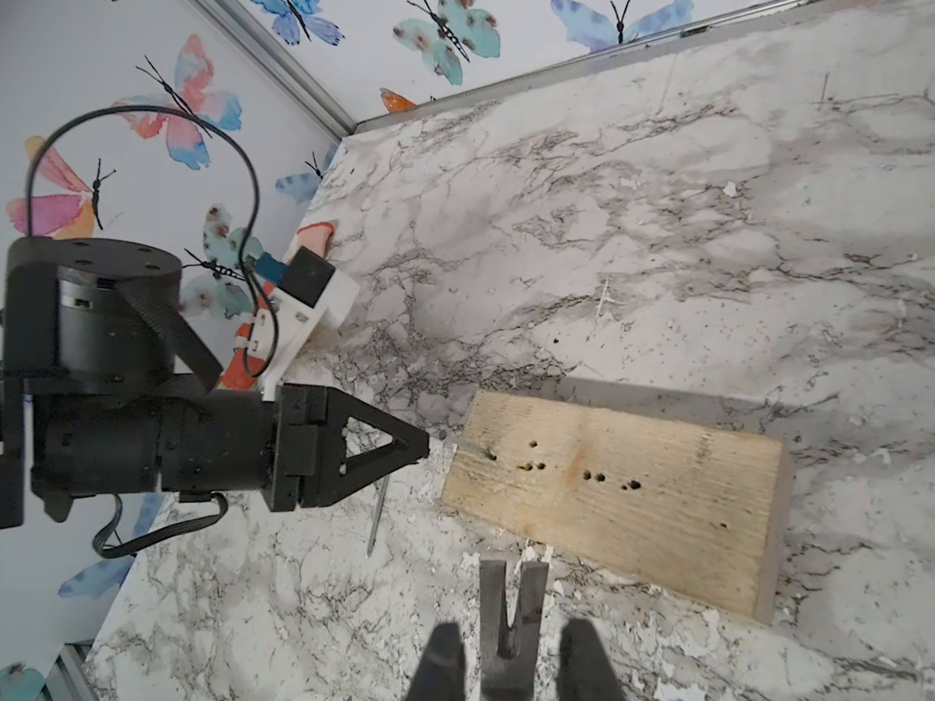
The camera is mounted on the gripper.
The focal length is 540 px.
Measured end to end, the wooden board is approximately 19.7 centimeters.
